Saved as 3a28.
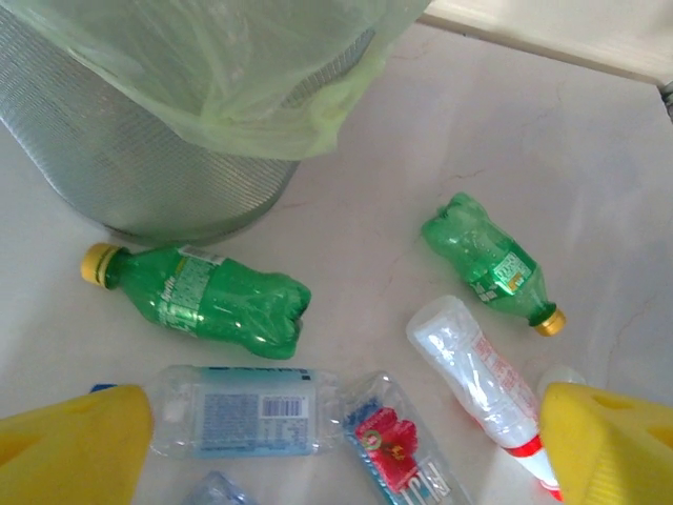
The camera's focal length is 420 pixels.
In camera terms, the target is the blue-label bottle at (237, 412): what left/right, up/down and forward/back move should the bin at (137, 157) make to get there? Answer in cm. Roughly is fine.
4 right, 15 down, 6 forward
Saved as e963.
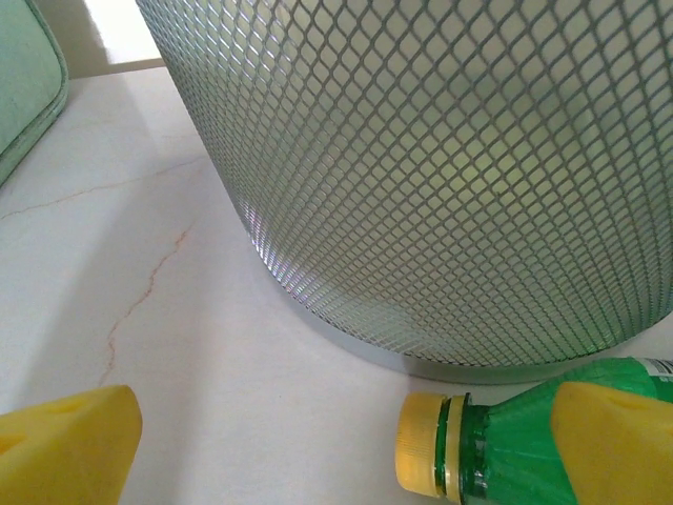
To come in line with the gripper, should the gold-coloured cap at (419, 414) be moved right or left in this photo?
left
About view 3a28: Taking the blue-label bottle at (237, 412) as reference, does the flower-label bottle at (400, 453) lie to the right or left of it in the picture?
right
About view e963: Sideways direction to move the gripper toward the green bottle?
right
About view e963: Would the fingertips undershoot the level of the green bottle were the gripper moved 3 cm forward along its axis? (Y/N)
N
